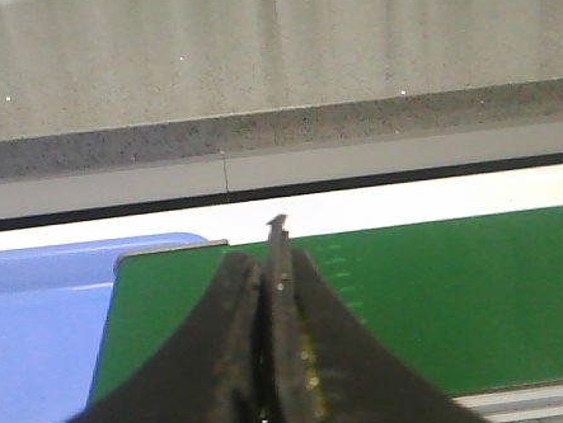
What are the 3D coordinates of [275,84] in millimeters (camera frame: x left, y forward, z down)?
(6, 637, -132)

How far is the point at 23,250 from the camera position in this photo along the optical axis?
20.20 inches

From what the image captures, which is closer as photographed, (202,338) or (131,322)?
(202,338)

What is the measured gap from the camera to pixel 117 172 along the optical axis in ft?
1.944

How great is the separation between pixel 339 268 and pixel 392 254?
0.037m

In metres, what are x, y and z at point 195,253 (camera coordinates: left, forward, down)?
(0.059, 0.431, 0.029)

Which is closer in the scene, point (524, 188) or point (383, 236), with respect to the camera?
point (383, 236)

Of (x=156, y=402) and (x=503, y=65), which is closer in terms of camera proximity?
(x=156, y=402)

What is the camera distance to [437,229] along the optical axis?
43.5 centimetres

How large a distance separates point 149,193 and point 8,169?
0.431 ft

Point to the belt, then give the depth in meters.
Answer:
(465, 291), 0.380 meters

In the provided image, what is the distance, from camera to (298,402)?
0.251 ft

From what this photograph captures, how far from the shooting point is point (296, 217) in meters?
0.590

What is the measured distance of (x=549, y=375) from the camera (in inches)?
12.73

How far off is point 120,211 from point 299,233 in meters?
0.184

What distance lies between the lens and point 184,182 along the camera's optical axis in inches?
23.93

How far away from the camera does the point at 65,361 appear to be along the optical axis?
0.446 metres

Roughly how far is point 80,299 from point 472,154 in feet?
1.290
